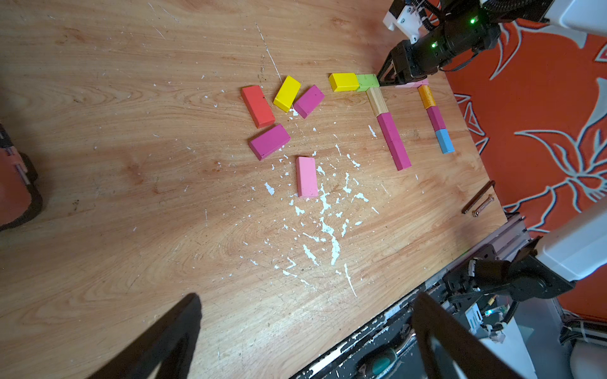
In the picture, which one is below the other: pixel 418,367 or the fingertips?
Pixel 418,367.

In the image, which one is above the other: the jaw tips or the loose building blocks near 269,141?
The loose building blocks near 269,141.

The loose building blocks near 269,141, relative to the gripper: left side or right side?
Left.

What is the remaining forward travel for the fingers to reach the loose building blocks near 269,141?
9.9 in.

